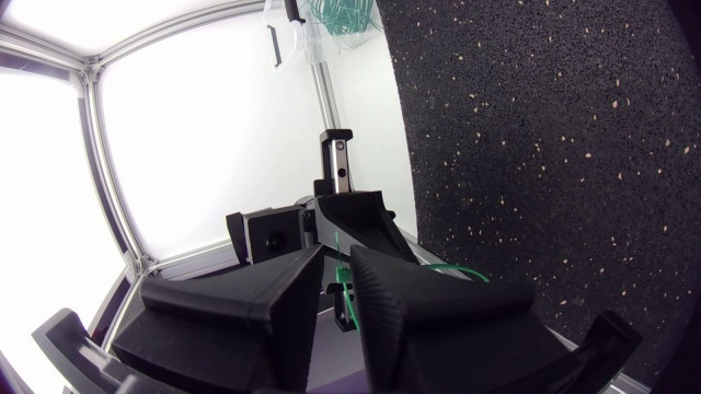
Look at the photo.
### What distance is the point at [369, 155] from the camera at in centimeters?
62.6

### how far is it the point at [369, 155] to the point at [211, 157]
(Unit: centimeters)
45.8

### Which one is closer up, the point at [211, 157] or the point at [261, 213]?
point at [261, 213]

